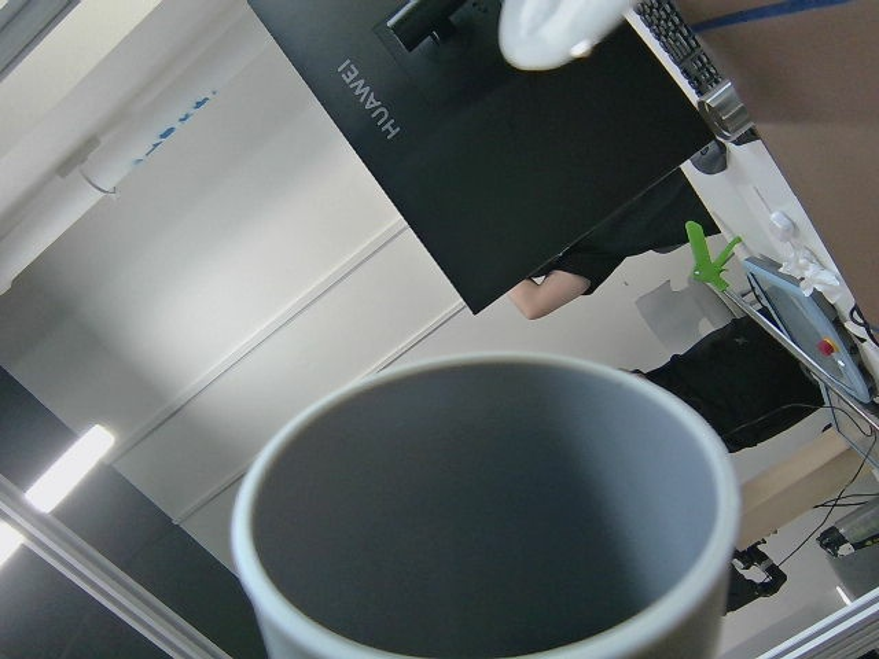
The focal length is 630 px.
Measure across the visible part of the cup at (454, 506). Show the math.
Physical size ≈ 8.8 cm
Endpoints: (235, 506), (738, 506)
Size in the image = 738 − 235 = 503 px
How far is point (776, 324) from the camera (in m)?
1.364
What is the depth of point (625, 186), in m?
0.677
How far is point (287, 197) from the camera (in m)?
2.590
